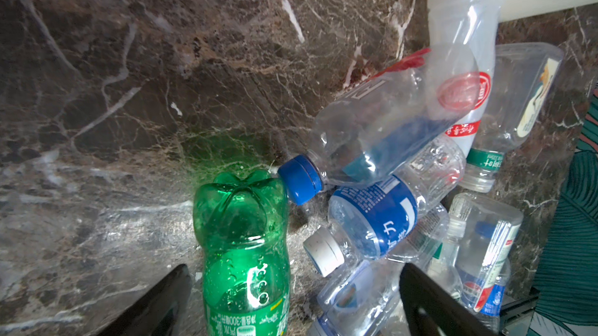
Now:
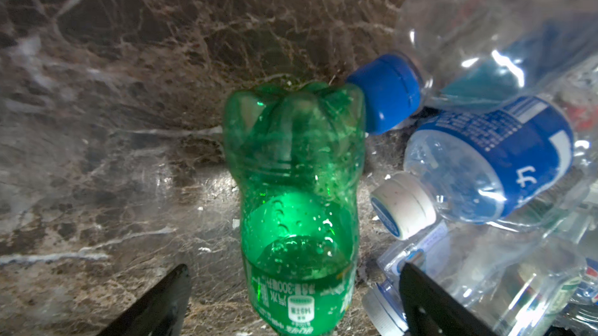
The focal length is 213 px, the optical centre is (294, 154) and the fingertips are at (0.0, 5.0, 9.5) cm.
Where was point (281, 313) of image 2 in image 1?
out of view
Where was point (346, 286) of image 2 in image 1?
[280, 316]
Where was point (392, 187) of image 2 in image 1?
[315, 238]
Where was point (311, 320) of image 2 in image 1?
out of view
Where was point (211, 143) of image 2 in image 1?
[181, 214]
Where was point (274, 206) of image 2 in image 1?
[226, 262]
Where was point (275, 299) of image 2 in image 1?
[227, 331]
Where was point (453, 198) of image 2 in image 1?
[355, 243]
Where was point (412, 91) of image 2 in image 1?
[315, 179]
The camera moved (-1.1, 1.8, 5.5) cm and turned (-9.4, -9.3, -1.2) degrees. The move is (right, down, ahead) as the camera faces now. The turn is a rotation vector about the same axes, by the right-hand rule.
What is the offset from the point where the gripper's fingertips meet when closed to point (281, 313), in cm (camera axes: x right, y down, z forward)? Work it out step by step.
Same point in image 1: out of view, so can't triangulate
Estimated depth ≈ 9.2 cm
Right of the camera ≈ -0.6 cm
Down from the camera ≈ 6.5 cm
Offset = (right, down, depth) − fingertips = (-0.6, 6.5, 9.2) − (0.0, 5.0, 9.5) = (-0.6, 1.5, -0.3) cm
Between the fingers? maybe
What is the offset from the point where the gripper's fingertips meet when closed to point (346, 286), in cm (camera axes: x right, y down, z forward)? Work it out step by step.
Same point in image 1: (280, 316)
Lens distortion: small
Corrected for the turn = (280, 316) rotated by (9.4, 9.3, 1.2) degrees = (312, 267)
Disparity in x = 312 − 346 = -34 px
Pixels from centre = 312 − 294 = 18 px
Depth = (focal length × move right − pixels from centre × move ahead) / disparity = (213 × (-1.1) − 18 × 5.5) / (-34) = (-234.3 − 99) / (-34) = -333.3 / (-34) = 9.8 cm
Right of the camera ≈ 2.4 cm
Down from the camera ≈ 5.7 cm
Offset = (right, down, depth) − fingertips = (2.4, 5.7, 9.8) − (0.0, 5.0, 9.5) = (2.4, 0.7, 0.3) cm
Between the fingers? maybe
